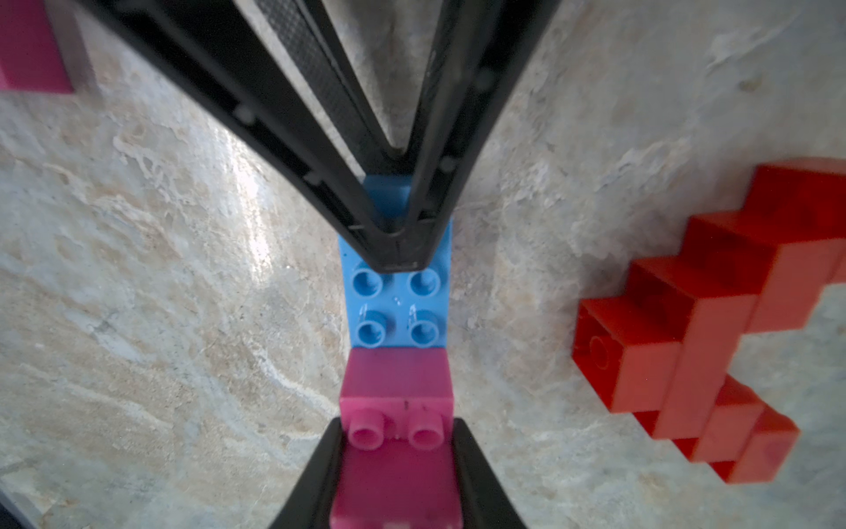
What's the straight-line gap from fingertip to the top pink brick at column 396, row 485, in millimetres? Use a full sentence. The Euclidean distance from the gripper fingertips to the top pink brick at column 396, row 485 is 19 mm.
